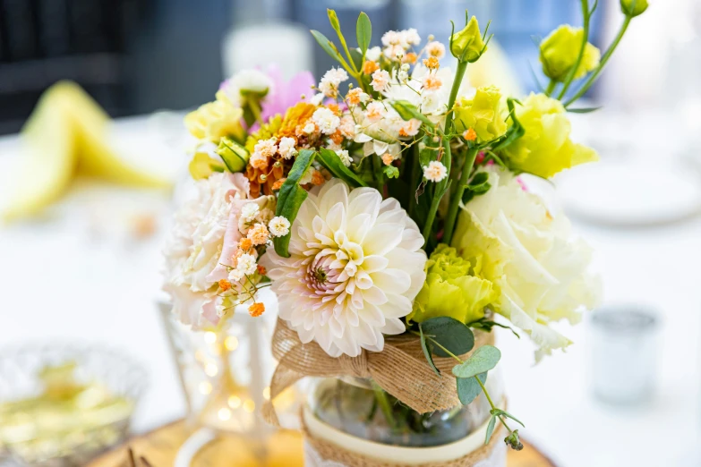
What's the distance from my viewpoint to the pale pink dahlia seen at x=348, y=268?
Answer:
47.7 cm
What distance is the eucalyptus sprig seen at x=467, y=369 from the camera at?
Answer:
48.0 cm
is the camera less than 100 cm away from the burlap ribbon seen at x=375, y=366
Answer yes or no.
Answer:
yes
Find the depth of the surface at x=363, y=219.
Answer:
48.3 cm
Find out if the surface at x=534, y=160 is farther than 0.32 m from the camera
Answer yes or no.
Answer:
yes
